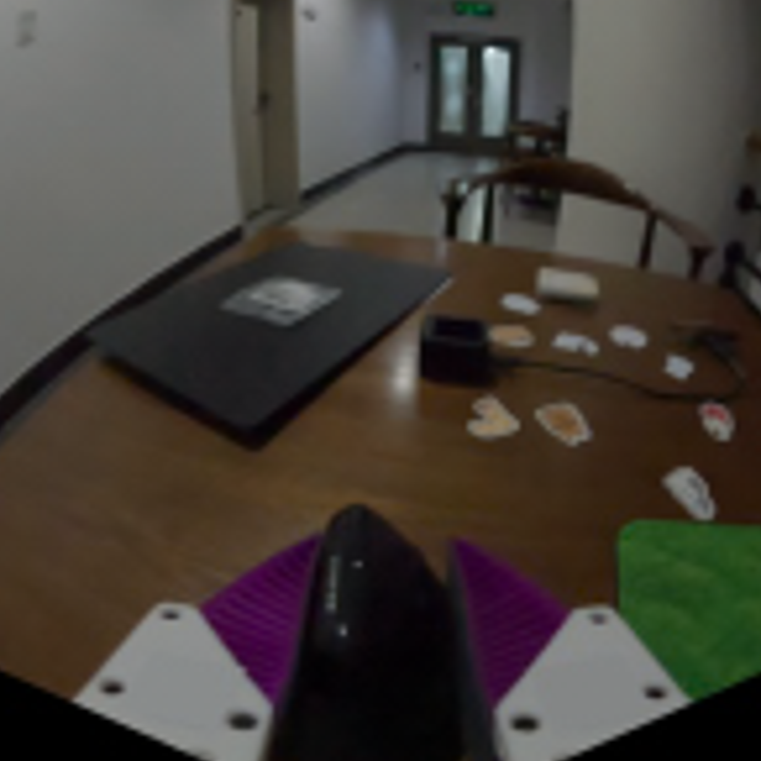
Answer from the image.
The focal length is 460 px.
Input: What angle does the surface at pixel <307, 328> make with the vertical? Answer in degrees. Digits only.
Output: 87
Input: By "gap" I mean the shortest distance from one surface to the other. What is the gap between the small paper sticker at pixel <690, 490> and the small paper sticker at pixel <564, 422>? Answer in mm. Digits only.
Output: 59
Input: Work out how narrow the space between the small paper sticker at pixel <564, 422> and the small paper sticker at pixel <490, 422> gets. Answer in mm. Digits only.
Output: 20
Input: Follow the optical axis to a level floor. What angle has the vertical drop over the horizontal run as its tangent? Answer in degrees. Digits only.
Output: 35
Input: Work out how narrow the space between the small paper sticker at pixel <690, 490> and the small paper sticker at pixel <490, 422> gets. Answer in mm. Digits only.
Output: 105
